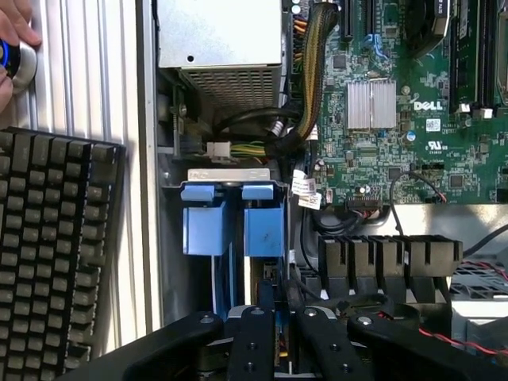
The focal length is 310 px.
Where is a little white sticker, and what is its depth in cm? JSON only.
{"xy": [307, 202], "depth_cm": 24.6}
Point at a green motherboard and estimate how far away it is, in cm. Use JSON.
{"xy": [457, 150], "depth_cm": 29.4}
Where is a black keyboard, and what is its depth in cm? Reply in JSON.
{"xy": [60, 182], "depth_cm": 30.3}
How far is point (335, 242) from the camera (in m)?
0.235
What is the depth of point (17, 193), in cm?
31.0
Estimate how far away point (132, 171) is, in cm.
33.6
